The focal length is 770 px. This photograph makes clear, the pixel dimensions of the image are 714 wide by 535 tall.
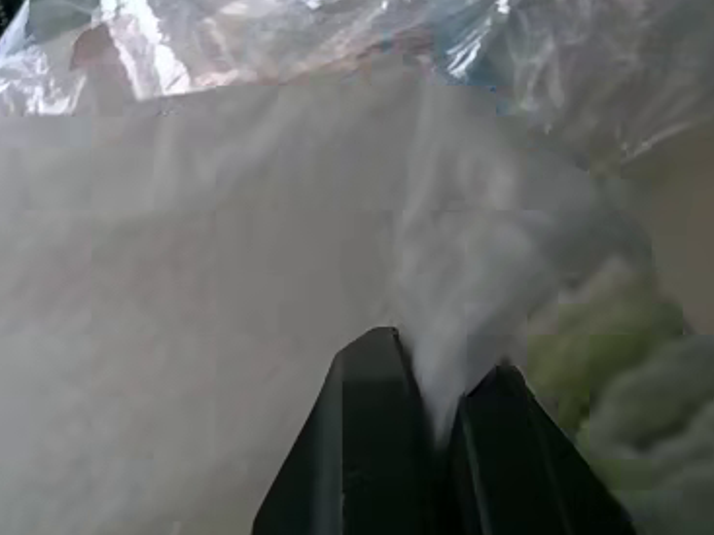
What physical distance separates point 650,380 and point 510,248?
22 millimetres

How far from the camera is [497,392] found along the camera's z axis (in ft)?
0.236

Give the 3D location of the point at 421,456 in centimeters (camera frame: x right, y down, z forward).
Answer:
(0.6, 1.7, 6.7)

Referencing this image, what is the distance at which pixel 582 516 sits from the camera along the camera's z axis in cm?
6.2

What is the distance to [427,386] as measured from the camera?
0.074m

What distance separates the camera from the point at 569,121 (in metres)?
0.340

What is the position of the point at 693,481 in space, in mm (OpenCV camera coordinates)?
(36, 23, 82)

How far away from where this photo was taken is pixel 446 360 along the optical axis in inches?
2.94

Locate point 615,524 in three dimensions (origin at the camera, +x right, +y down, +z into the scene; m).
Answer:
(0.021, 0.021, 0.062)

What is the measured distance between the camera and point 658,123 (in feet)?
1.137

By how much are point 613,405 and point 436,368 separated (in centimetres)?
2.5

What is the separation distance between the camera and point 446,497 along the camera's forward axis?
66 mm

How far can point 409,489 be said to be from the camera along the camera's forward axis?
0.204 feet

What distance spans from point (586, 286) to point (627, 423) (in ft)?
0.054

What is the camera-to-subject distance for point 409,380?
2.92 inches

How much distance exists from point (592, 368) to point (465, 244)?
0.80 inches

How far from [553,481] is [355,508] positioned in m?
0.017
